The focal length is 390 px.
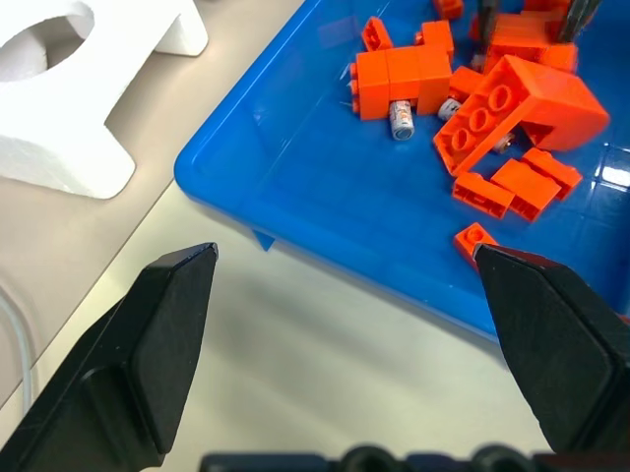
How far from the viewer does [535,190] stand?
0.194 m

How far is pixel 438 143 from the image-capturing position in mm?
227

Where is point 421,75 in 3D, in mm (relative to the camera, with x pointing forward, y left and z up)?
(221, -62, 93)

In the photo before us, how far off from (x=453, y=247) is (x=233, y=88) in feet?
0.464

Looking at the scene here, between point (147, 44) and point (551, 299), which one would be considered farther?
point (147, 44)

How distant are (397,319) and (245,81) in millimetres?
146

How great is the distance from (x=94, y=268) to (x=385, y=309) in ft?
0.569

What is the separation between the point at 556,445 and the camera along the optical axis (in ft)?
0.230

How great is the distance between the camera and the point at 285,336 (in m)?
0.201

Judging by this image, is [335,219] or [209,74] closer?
[335,219]

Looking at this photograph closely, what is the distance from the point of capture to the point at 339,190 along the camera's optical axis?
0.229 m

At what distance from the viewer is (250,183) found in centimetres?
23.1

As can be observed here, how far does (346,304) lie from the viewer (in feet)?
0.664

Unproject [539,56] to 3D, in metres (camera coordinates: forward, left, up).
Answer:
(0.220, -0.129, 0.103)

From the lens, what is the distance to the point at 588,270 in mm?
184

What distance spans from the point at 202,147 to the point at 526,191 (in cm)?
16.3

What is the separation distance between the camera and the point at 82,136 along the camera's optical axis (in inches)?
8.67

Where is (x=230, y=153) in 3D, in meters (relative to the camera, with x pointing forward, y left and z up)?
(0.208, 0.044, 0.044)

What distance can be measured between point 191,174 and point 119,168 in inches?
3.62

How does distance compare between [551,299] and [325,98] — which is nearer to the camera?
[551,299]

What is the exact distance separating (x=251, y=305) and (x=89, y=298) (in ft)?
0.325

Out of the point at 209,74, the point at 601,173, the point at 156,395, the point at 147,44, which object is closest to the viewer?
the point at 156,395

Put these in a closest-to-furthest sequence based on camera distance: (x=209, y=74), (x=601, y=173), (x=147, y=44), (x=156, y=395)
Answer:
(x=156, y=395) → (x=601, y=173) → (x=147, y=44) → (x=209, y=74)
